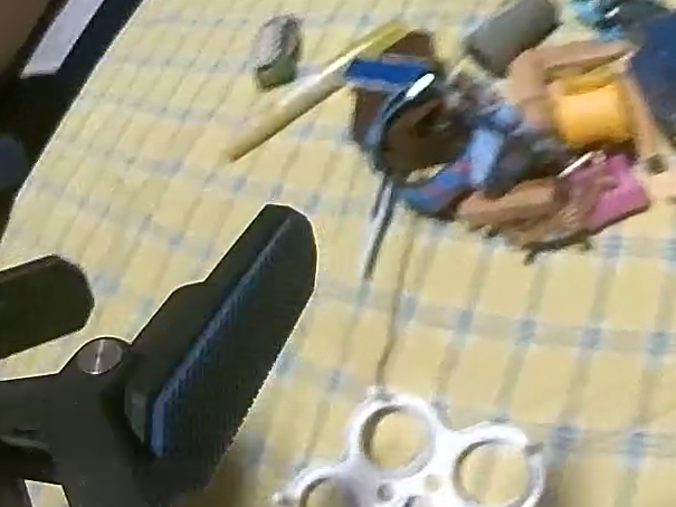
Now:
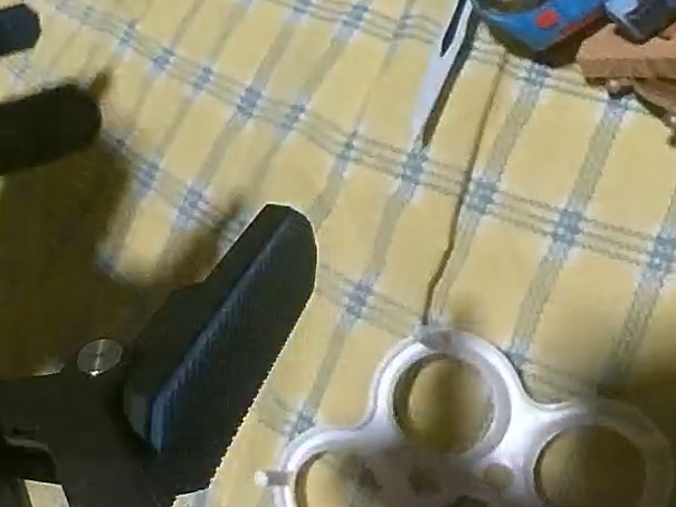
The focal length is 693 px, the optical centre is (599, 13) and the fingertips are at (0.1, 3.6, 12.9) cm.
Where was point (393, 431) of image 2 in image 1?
[363, 462]
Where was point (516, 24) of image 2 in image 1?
[419, 196]
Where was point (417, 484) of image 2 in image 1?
[381, 495]
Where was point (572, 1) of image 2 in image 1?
[451, 177]
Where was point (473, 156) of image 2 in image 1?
[399, 285]
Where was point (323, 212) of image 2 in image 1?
[304, 334]
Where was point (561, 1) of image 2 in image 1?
[444, 178]
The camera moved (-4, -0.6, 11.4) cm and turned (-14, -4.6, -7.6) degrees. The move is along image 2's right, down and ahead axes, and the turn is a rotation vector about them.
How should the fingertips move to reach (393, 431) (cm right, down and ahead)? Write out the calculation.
In image 1: (363, 462)
Lens distortion: too large to triangulate
Estimated depth ≈ 16.0 cm
Right of the camera ≈ -5.7 cm
Down from the camera ≈ 11.6 cm
From the fingertips = (right, down, depth) - fingertips = (-5.7, 11.6, 16.0) - (0.1, 3.6, 12.9) = (-5.8, 8.0, 3.1) cm
Would closing now pinch that exact spot? no
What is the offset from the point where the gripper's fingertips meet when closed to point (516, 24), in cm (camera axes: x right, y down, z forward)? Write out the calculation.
In image 1: (419, 196)
Lens distortion: too large to triangulate
Estimated depth ≈ 21.4 cm
Right of the camera = (x - centre x) × depth / focal length = (516 - 599) × 21.4 / 693 = -2.6 cm
Down from the camera = (y - centre y) × depth / focal length = (24 - 13) × 21.4 / 693 = 0.3 cm
From the fingertips = (right, down, depth) - fingertips = (-2.6, 0.3, 21.4) - (0.1, 3.6, 12.9) = (-2.7, -3.3, 8.5) cm
Would closing now pinch that exact spot? no
